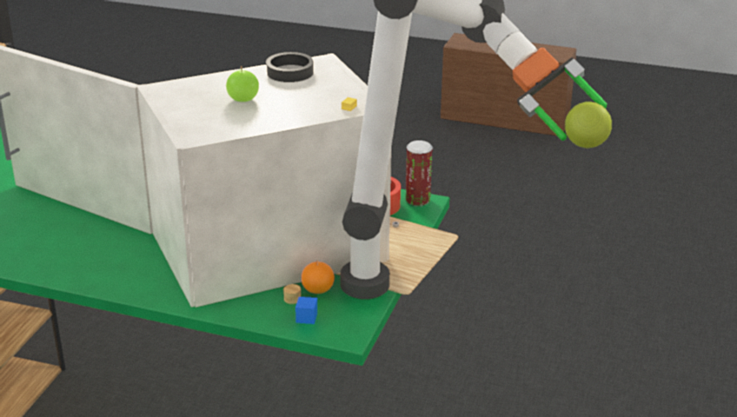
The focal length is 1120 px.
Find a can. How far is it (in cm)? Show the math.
Pixel: (418, 173)
Endpoints: (418, 141), (418, 206)
Size in the image = 206 - 141 = 65 px
Real size ≈ 14.1 cm
Distance from the camera = focal length × real size / size in the image = 1120 × 14.1 / 65 = 243.0 cm
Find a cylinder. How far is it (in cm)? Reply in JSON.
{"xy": [292, 294], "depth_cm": 205.9}
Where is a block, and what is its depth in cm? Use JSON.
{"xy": [348, 103], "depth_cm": 201.4}
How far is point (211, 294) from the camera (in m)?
2.056
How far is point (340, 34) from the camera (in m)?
5.738
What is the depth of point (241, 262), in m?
2.050
